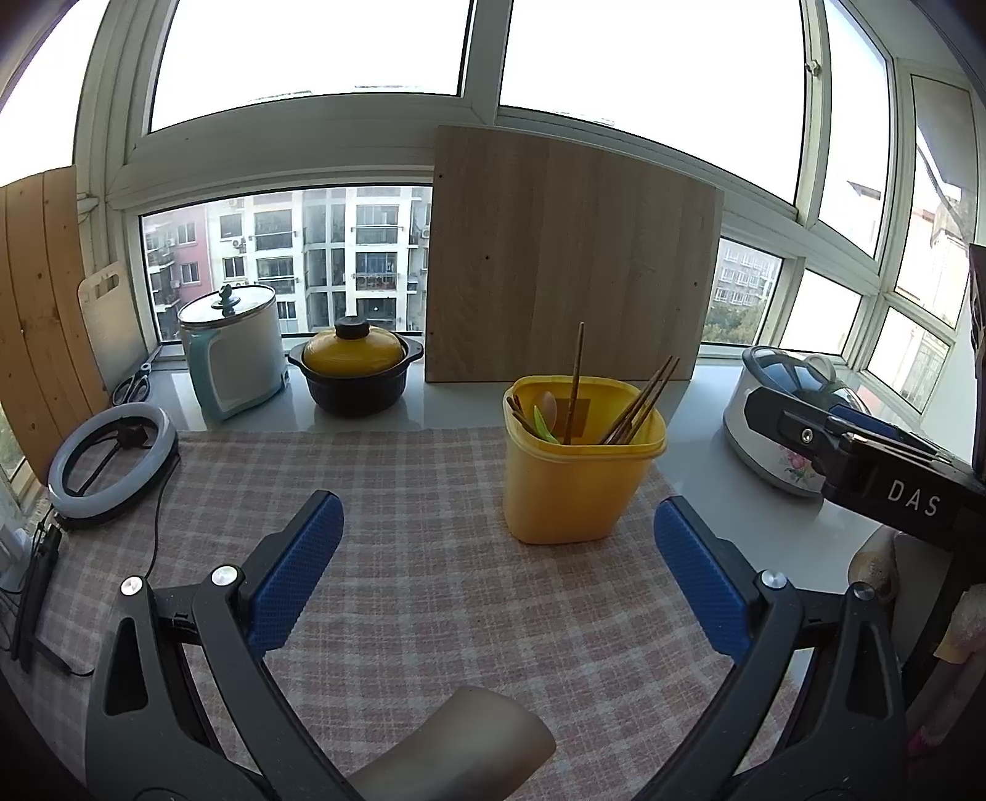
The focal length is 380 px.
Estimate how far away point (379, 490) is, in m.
0.404
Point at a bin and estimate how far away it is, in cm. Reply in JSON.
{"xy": [562, 493], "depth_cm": 31.3}
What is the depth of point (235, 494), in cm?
35.3
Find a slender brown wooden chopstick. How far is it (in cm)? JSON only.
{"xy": [566, 424], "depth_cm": 40.4}
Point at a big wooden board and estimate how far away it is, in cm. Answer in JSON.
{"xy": [549, 235], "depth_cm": 55.8}
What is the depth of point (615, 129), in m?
0.571
